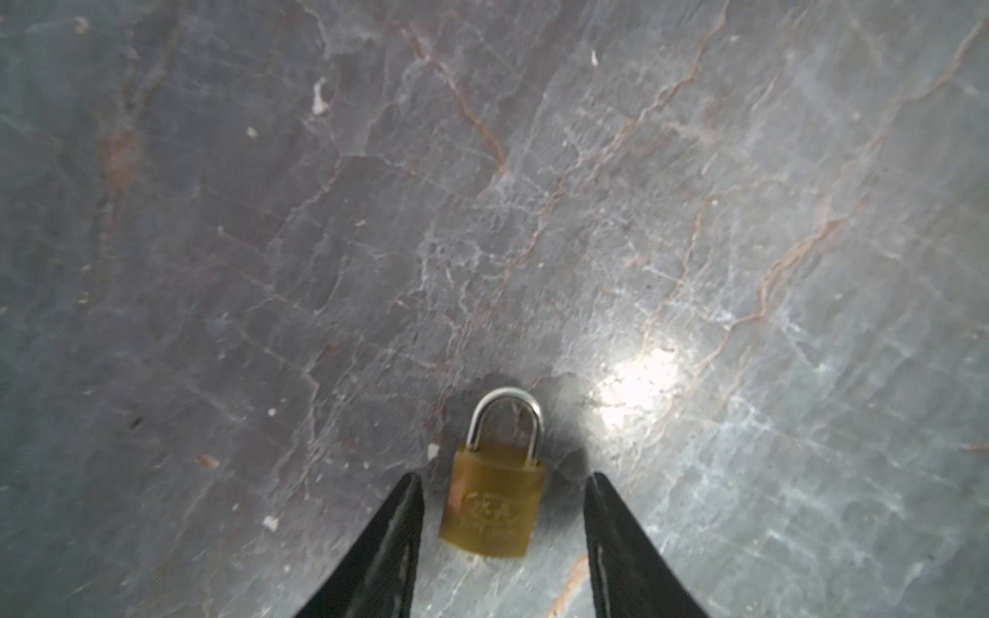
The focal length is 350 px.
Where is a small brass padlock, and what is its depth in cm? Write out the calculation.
Location: (495, 509)
Endpoints: (454, 462), (544, 481)
Apparent size = sqrt((544 - 454)^2 + (481 - 462)^2) = 92 px
Physical size: about 2.5 cm
Distance = focal length * physical size / apparent size = 350 * 2.5 / 92 = 9.5 cm
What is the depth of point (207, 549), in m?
0.103
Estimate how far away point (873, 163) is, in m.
0.093
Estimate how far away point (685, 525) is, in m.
0.102
